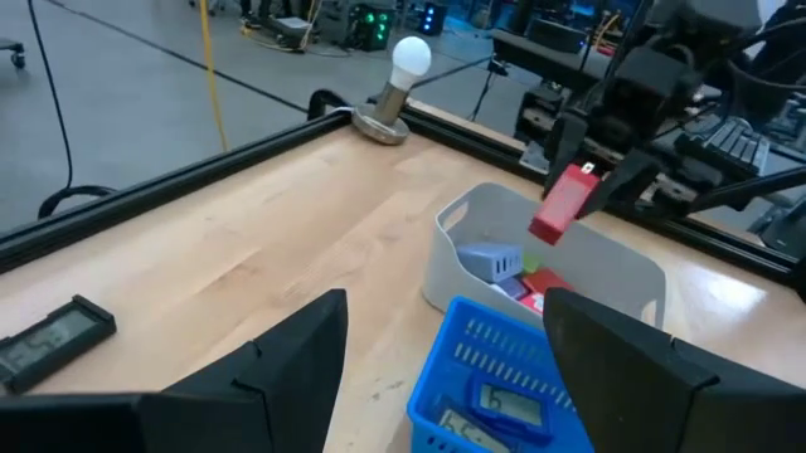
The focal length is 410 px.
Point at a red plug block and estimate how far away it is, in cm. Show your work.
Location: (558, 212)
Endpoints: (549, 195), (577, 213)
Size in pixels = √((577 − 549)² + (213 − 195)²) = 33 px
True size ≈ 2.7 cm
Depth = focal length × true size ÷ size in pixels = 410 × 2.7 ÷ 33 = 33.5 cm
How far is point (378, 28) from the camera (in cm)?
459.3
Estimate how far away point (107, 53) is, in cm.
279.5
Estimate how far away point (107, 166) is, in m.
1.770
